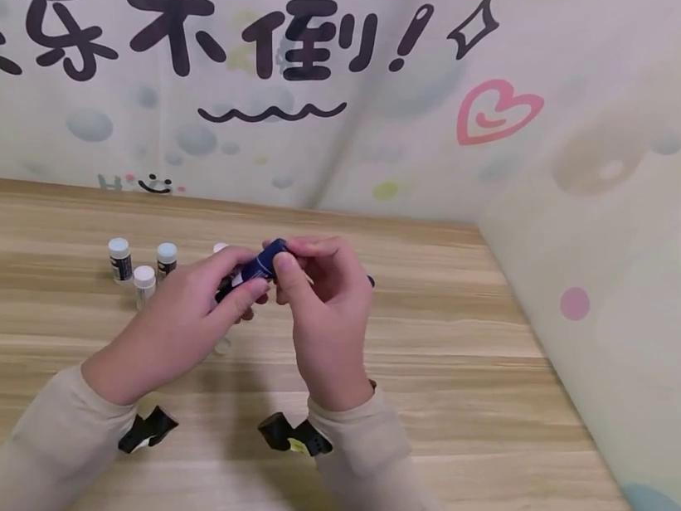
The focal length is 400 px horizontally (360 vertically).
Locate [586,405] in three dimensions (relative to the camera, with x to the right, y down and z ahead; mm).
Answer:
(335, 228, 635)

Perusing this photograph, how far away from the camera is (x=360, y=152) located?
63.8cm

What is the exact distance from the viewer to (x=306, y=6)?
41.5 centimetres

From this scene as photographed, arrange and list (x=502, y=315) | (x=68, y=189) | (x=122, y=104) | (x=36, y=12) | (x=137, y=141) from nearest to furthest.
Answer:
(x=36, y=12) < (x=122, y=104) < (x=137, y=141) < (x=68, y=189) < (x=502, y=315)

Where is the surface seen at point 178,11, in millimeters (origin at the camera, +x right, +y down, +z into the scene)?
(-174, -295, 397)

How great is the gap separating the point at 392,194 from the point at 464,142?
0.155m

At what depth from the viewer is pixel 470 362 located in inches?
25.15

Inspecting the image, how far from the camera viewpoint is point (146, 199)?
62.3 cm

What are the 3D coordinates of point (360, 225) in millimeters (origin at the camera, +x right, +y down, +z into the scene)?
(33, -61, 731)

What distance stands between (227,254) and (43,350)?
29.8cm

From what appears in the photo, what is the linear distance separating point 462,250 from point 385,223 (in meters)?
0.153

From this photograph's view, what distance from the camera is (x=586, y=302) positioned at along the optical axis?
2.103 ft

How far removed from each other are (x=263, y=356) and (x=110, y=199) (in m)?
0.379

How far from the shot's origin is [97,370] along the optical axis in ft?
0.870

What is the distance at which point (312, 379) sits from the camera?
32.4cm

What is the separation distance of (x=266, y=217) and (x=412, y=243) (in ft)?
0.879

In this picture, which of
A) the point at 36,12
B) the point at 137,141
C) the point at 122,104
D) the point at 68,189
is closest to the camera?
the point at 36,12

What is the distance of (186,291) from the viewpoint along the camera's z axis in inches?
11.21

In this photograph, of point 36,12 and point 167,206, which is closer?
point 36,12

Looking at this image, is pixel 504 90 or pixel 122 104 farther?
pixel 504 90

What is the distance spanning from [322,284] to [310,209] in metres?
0.397

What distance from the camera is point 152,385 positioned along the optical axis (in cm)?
27.6

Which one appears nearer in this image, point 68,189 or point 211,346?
point 211,346
